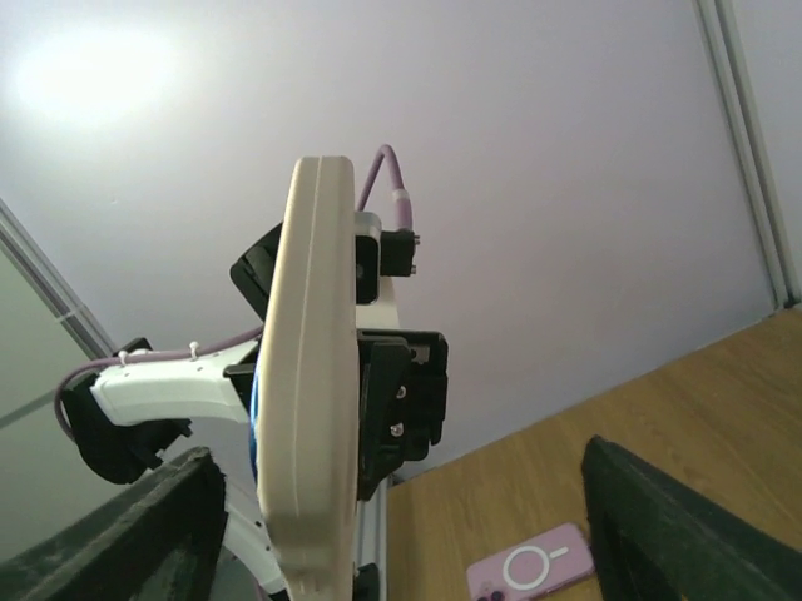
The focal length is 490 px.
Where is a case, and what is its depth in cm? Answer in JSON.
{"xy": [307, 376], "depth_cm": 7.7}
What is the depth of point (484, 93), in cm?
67.8
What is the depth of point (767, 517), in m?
0.49
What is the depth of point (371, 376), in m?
0.22
